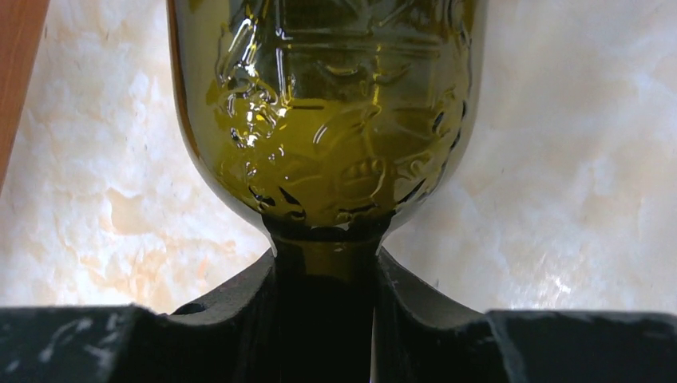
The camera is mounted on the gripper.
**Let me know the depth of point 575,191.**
Point 575,191 has a depth from the camera of 13.6 cm.

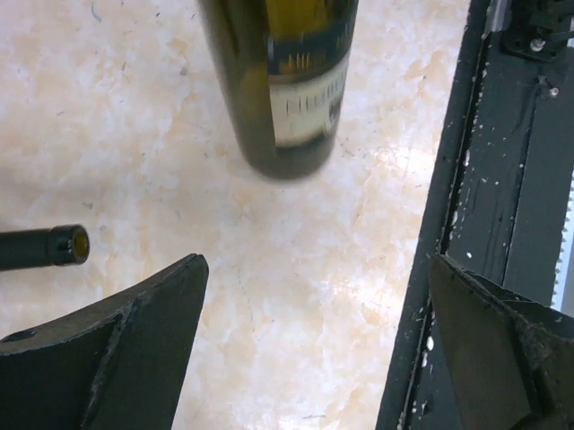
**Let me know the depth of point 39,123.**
Point 39,123 has a depth from the camera of 37.5 cm.

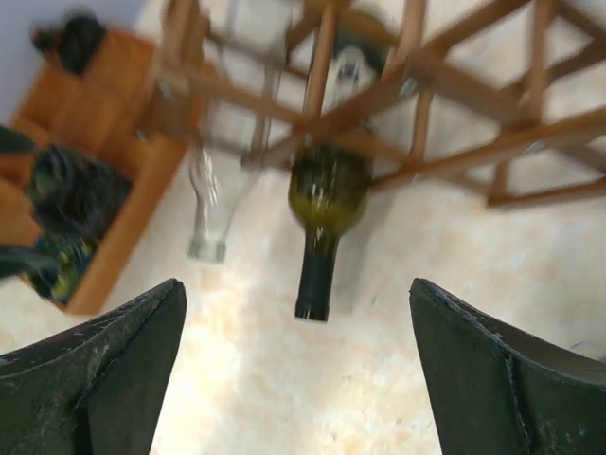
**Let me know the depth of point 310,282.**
Point 310,282 has a depth from the camera of 35.0 cm.

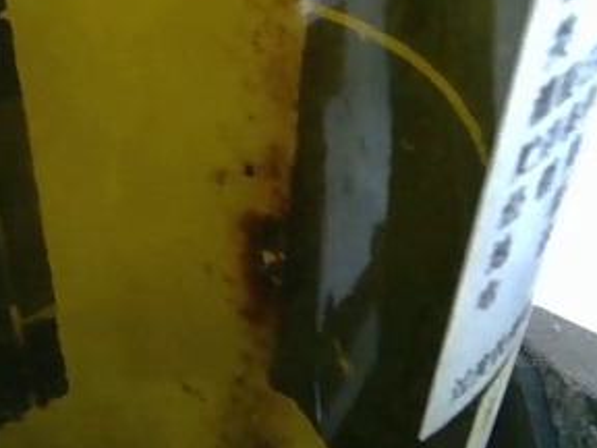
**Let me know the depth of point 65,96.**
Point 65,96 has a depth from the camera of 5.4 cm.

